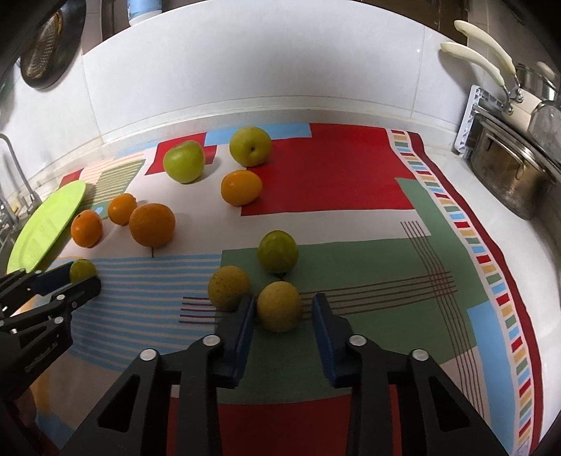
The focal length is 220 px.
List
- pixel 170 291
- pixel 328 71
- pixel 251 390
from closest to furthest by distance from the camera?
1. pixel 251 390
2. pixel 170 291
3. pixel 328 71

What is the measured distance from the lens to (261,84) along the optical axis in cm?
26.4

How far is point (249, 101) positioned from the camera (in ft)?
0.926

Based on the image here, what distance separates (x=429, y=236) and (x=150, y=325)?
243mm

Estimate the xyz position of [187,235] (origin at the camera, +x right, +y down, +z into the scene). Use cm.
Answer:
(-8.3, -0.5, 17.5)

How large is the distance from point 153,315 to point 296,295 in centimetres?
10.1

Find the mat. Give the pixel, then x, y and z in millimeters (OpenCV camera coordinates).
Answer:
(333,175), at (55, -73, 228)

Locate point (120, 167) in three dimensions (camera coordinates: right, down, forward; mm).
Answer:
(-271, -124, 269)

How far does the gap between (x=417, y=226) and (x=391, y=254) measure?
5.2cm

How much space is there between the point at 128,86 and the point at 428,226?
47.0cm

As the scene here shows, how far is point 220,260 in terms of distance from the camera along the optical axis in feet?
0.519

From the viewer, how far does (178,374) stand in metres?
0.062

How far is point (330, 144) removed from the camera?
0.269 metres

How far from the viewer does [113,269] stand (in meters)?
0.149

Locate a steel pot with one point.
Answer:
(512, 175)

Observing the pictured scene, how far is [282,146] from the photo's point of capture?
268mm

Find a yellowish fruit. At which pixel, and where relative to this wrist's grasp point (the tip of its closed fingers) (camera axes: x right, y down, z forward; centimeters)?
[279, 306], offset (-0.3, -0.2, -1.8)

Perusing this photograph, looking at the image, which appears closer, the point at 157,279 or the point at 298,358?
the point at 298,358

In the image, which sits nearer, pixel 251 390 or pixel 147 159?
pixel 251 390

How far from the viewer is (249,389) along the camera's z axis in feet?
0.324
